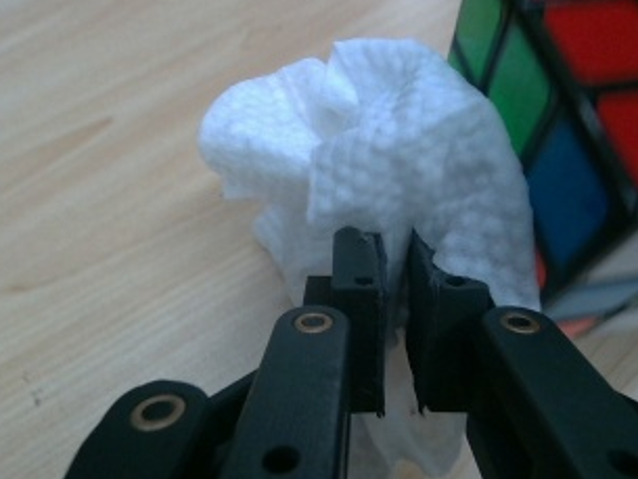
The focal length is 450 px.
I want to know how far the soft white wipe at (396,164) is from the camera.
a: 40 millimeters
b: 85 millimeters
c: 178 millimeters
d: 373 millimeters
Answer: b
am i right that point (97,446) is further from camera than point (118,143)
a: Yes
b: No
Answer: b
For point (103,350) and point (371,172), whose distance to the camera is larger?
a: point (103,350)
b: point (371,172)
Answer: a
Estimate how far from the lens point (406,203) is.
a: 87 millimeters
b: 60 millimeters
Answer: a
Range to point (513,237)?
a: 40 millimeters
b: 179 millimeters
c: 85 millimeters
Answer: c
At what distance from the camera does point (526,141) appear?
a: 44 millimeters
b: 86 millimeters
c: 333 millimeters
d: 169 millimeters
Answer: b
